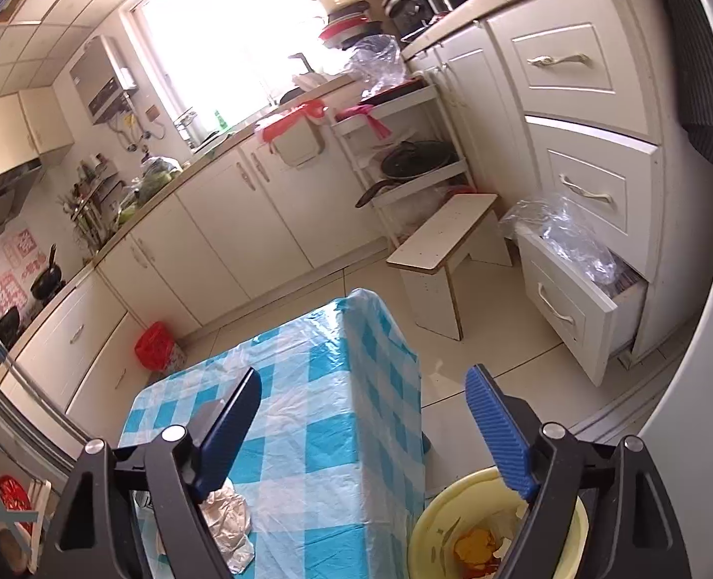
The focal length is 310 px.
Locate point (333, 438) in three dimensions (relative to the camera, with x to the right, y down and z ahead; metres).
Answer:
(-0.022, 0.139, 0.262)

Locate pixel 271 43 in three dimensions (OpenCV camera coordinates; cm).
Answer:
(-48.4, -137.7, 125.4)

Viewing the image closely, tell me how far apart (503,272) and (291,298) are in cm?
96.8

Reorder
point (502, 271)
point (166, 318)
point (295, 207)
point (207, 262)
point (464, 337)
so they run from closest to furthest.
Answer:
point (464, 337) → point (502, 271) → point (295, 207) → point (207, 262) → point (166, 318)

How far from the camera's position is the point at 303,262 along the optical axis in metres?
1.40

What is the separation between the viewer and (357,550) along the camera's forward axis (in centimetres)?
16.5

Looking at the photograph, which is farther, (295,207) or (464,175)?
(295,207)

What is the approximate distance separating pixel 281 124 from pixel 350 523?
109.7 cm

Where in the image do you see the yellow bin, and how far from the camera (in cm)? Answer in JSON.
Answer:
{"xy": [443, 535], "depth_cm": 33.6}

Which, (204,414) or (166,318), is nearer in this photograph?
(204,414)

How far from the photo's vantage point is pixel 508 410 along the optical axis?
80mm

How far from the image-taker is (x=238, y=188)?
1.18 metres

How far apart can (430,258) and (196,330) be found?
1.40 m

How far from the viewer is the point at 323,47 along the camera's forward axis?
1.14 meters

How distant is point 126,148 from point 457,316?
2.11 metres

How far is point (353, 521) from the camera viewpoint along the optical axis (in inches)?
7.35

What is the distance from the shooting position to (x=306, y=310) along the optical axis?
4.311 feet

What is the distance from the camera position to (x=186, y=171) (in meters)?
1.11
